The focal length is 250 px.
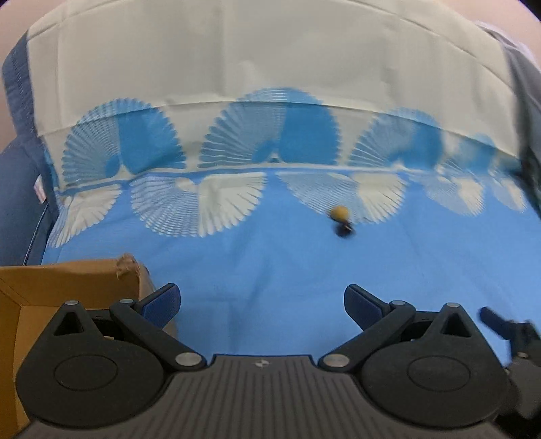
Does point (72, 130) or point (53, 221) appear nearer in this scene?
point (72, 130)

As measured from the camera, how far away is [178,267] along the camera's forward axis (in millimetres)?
352

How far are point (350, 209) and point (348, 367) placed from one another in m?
0.405

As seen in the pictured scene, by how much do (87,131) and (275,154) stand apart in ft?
1.205

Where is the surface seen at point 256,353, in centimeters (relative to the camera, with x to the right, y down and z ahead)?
(-1.0, 15.7, 28.2)

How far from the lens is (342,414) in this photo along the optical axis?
0.038 m

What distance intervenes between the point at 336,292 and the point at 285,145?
0.279 m

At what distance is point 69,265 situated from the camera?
20.3 cm

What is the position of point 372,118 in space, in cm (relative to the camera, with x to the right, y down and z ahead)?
(21.6, -21.5, 43.5)

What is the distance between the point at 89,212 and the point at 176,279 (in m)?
0.254

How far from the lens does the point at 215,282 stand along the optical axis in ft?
1.115

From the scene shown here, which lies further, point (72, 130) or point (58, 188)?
point (58, 188)

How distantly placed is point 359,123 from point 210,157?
0.296 meters

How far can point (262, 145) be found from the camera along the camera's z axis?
1.464 feet

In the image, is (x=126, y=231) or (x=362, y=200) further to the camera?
(x=362, y=200)

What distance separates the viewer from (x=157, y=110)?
0.371 m

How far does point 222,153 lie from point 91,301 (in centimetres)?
32.8

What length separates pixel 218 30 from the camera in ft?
1.002

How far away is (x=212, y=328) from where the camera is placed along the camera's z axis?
0.982 ft

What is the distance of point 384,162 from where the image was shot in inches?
19.79

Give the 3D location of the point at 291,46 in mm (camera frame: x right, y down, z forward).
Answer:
(46, -298, 338)
